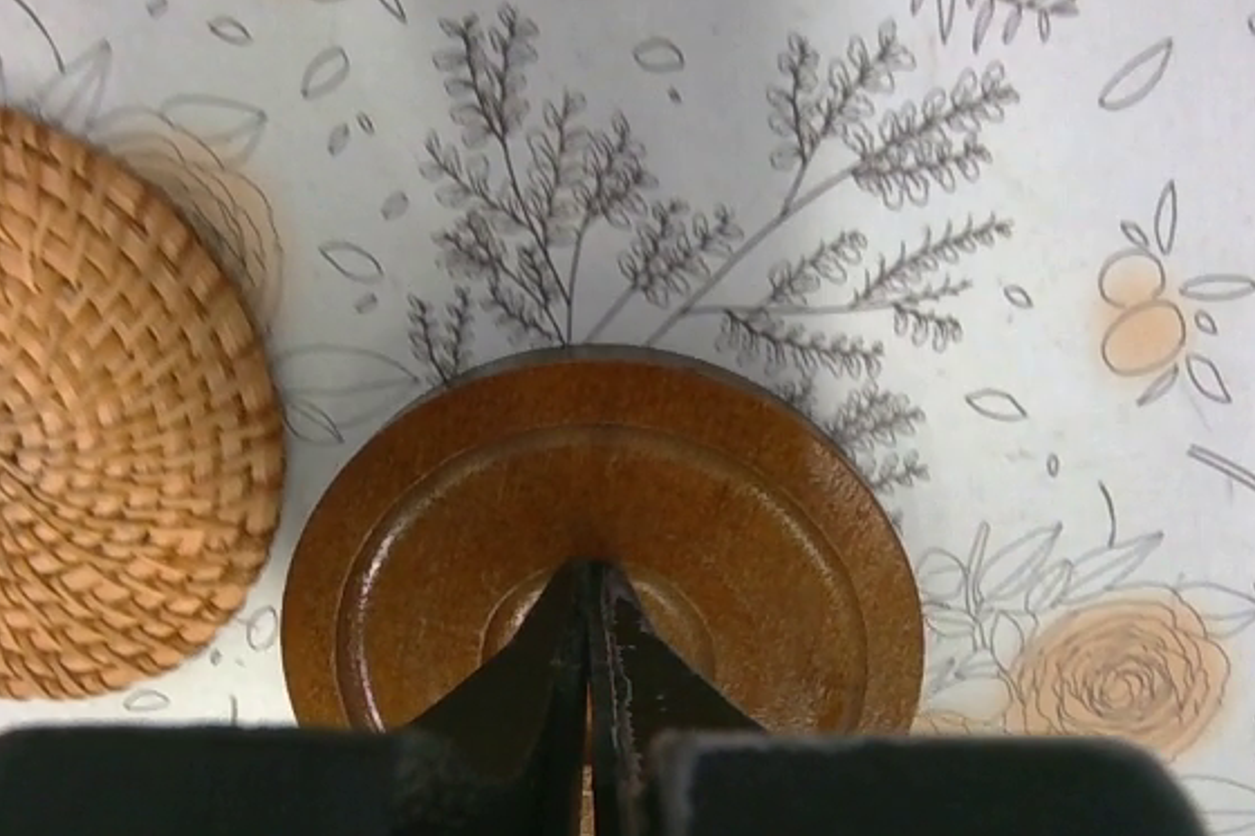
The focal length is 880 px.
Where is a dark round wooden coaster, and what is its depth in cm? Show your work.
Position in the image: (644, 460)
Edges: (304, 536), (895, 540)
Span in the image = √((895 − 304)² + (540 − 536)²) = 591 px
True span ≈ 9.6 cm
Distance = focal length × true span ÷ span in the image = 880 × 9.6 ÷ 591 = 14.3 cm
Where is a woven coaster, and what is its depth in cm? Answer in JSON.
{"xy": [77, 433], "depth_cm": 14.6}
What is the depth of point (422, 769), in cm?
3.3
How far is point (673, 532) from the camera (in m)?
0.14
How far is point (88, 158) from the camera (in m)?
0.13
